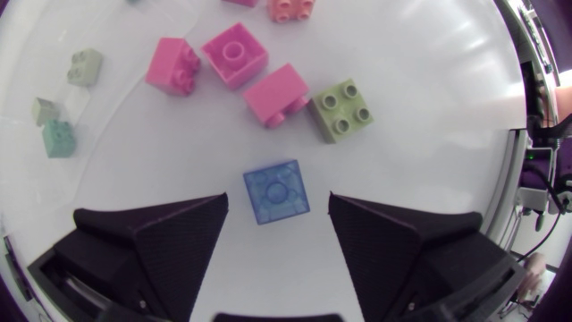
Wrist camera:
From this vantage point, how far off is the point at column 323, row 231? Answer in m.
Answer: around 0.14 m
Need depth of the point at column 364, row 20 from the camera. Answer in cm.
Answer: around 14 cm
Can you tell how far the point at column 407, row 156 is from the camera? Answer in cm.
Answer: around 14 cm
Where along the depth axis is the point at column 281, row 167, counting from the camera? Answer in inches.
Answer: around 4 in
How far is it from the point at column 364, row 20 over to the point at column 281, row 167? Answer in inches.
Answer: around 6 in
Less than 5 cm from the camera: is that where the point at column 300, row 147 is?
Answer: nope
